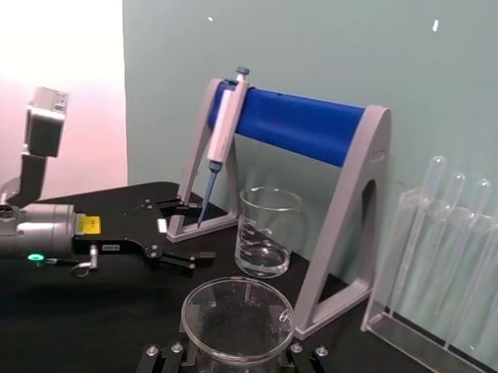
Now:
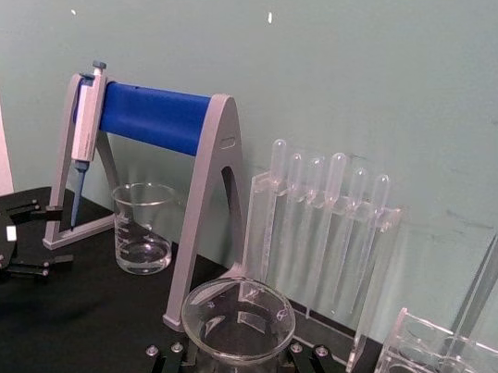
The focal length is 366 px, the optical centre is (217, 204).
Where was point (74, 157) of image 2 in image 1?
[209, 158]
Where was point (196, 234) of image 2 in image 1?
[334, 246]
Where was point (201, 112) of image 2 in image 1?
[353, 122]
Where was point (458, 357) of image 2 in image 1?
out of view
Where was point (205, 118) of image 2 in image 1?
[356, 129]
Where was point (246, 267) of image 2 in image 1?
[376, 286]
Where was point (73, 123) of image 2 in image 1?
[209, 125]
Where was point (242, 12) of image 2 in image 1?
[401, 20]
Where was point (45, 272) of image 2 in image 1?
[192, 266]
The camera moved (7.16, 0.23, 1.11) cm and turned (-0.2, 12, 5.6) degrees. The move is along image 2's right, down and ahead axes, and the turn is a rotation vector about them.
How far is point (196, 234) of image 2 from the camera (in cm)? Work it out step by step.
In image 1: (334, 246)
Lens distortion: small
Without the rotation = (334, 246) rotated by (0.2, -12, -5.6) degrees = (257, 235)
Disparity in x = 257 − 196 = 61 px
Pixels from centre = 257 − 217 = 40 px
Depth = (focal length × move right − pixels from centre × move ahead) / disparity = (366 × 7.16 − 40 × 1.11) / 61 = (2620.56 − 44.4) / 61 = 2576.16 / 61 = 42.2 cm
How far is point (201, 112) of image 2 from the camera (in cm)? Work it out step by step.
In image 1: (353, 122)
Lens distortion: small
Without the rotation = (353, 122) rotated by (0.2, -12, -5.6) degrees = (263, 116)
Disparity in x = 263 − 201 = 62 px
Pixels from centre = 263 − 217 = 46 px
Depth = (focal length × move right − pixels from centre × move ahead) / disparity = (366 × 7.16 − 46 × 1.11) / 62 = (2620.56 − 51.06) / 62 = 2569.5 / 62 = 41.4 cm
